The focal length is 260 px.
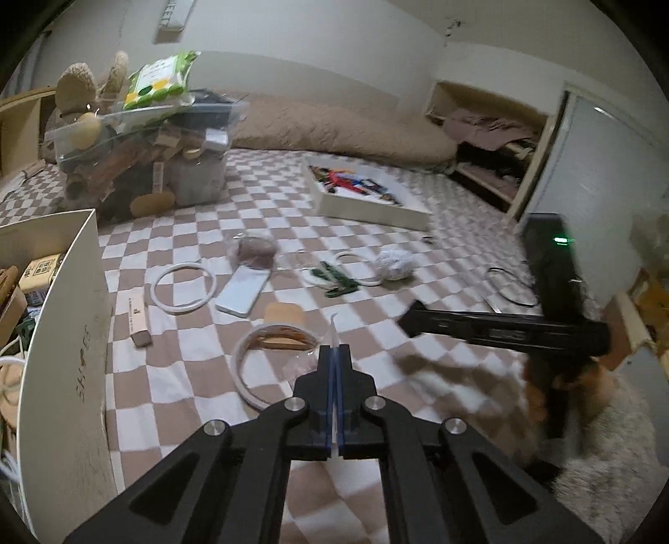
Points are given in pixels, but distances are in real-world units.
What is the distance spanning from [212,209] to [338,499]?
46.3 centimetres

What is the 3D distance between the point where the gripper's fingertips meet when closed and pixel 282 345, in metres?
0.119

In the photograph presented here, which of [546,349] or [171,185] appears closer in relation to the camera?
[546,349]

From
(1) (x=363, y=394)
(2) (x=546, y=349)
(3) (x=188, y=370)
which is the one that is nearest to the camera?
(1) (x=363, y=394)

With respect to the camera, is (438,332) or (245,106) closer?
(438,332)

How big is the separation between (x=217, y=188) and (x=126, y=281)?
27.6 centimetres

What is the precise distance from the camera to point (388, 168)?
1003 millimetres

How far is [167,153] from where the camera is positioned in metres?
0.321

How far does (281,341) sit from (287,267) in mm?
129

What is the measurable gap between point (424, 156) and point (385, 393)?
1.181 meters

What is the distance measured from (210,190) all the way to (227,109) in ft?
0.542

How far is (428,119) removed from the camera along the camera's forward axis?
1.319m

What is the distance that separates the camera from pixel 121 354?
0.175 meters

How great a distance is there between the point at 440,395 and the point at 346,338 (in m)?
0.117

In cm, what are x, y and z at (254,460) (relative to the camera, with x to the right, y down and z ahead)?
(-2.0, 4.5, 5.3)

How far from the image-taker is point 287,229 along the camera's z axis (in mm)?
419

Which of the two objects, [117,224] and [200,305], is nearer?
[200,305]

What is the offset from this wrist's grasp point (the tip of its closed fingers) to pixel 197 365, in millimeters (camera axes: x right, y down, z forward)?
(-117, 33, 64)

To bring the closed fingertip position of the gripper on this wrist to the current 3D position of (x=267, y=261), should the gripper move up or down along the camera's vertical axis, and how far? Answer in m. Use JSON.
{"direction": "up", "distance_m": 0.066}

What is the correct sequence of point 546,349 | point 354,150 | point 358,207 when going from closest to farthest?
1. point 546,349
2. point 358,207
3. point 354,150

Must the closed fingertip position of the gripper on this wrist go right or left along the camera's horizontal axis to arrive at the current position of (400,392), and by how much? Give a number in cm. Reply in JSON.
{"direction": "right", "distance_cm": 6.6}

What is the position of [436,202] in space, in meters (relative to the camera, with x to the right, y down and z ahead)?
(0.362, -0.292, 0.804)

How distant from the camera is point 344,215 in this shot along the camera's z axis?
0.507m

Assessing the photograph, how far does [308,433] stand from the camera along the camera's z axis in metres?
0.070

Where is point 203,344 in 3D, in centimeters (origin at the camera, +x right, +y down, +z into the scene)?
(-11.9, 5.3, 21.4)

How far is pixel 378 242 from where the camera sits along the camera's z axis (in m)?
0.473

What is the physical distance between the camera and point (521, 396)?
0.796 ft
